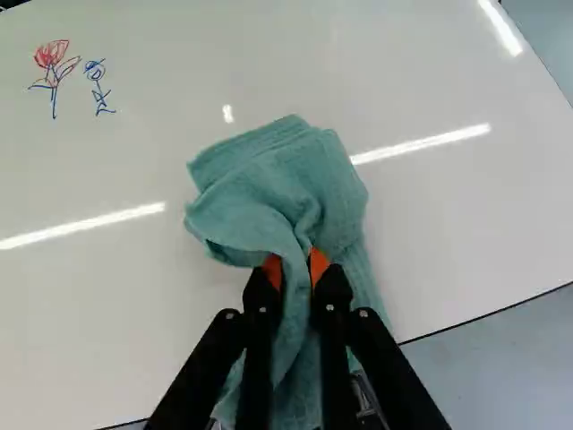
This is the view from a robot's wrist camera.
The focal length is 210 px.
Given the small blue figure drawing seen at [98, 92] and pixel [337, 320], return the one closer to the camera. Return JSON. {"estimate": "pixel [337, 320]"}
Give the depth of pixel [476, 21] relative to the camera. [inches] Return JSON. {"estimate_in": 10.8}
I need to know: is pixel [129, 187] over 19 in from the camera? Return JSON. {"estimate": false}
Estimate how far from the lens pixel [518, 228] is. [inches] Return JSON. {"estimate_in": 8.4}
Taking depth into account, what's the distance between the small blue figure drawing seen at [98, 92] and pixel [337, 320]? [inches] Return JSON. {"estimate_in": 14.6}
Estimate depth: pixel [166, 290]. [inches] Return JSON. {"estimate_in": 8.0}
